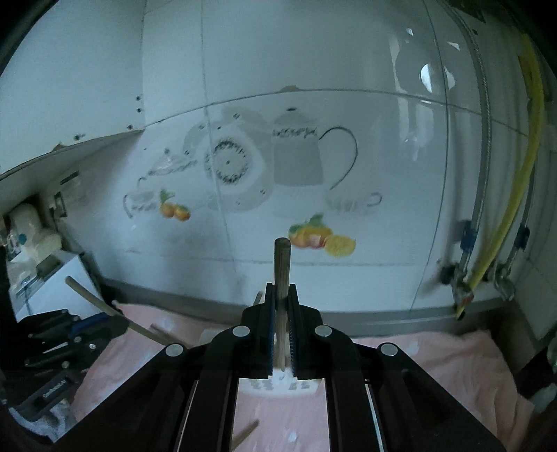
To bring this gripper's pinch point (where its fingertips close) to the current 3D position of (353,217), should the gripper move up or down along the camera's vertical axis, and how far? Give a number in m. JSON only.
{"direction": "up", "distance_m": 0.063}

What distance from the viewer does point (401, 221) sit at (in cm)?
27.1

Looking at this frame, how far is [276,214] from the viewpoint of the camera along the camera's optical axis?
1.003ft

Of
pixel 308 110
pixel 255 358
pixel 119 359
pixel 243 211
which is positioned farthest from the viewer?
pixel 119 359

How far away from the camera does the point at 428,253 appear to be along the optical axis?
11.14 inches

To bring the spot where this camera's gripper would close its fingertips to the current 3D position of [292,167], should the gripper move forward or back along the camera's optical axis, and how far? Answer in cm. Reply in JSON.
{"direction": "forward", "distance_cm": 14.0}

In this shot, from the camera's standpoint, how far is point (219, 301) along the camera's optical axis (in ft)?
1.392

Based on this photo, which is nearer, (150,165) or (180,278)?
(150,165)

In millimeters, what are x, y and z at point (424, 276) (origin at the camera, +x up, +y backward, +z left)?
(-69, -303, -254)

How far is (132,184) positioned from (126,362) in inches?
17.15

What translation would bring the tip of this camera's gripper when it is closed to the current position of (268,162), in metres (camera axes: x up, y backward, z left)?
(0.134, -0.143, 0.013)

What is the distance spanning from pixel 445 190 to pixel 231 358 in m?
0.326

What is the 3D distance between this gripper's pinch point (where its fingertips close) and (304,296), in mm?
256

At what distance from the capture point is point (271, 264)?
0.350m

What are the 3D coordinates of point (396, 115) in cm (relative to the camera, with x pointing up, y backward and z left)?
(15.2, -20.7, -14.9)

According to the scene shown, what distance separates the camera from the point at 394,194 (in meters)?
0.256

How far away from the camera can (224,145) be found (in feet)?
0.888

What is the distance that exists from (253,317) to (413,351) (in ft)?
1.442

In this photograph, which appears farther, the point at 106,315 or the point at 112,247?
the point at 112,247

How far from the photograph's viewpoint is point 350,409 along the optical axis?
0.041 m

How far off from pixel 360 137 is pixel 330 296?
0.860ft

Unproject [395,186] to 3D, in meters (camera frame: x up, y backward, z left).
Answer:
(0.067, -0.251, -0.159)

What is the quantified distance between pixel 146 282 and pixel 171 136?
1.206 feet

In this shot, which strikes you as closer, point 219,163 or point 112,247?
point 219,163

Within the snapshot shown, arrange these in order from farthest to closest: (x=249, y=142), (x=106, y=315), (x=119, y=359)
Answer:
(x=119, y=359) > (x=249, y=142) > (x=106, y=315)

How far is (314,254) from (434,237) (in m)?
0.198

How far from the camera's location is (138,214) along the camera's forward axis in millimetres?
359
